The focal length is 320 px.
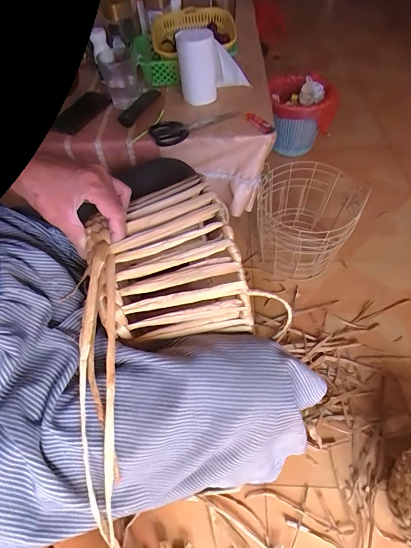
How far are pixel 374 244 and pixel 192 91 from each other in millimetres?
690

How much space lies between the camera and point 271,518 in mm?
631

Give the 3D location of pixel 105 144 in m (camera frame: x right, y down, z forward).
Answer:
(-0.215, -0.276, 0.676)

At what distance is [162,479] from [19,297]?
0.257m

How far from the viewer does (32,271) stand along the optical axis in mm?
389

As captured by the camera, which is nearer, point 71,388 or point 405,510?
point 71,388

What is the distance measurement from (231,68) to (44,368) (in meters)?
0.679

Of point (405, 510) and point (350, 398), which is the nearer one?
point (405, 510)

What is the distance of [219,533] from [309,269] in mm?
655

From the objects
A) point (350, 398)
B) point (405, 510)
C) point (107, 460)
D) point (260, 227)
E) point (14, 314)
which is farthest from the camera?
point (260, 227)

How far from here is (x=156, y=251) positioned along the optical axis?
36.4 cm

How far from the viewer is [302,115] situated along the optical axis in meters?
1.123

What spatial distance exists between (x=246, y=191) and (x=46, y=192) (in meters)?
0.479

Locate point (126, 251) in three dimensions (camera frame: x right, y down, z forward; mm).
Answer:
(-90, -26, 364)

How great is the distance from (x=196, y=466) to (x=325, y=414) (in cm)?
47.1

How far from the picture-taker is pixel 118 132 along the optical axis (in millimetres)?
676

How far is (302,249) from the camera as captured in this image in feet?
2.754

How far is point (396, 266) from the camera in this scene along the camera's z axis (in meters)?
0.967

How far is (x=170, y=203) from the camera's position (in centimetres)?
39.6

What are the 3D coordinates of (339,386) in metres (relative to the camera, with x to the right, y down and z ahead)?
(0.324, 0.271, 0.764)

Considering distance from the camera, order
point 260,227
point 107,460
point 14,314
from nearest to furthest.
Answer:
point 107,460
point 14,314
point 260,227

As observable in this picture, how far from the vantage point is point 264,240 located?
0.916 metres

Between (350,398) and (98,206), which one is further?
(350,398)
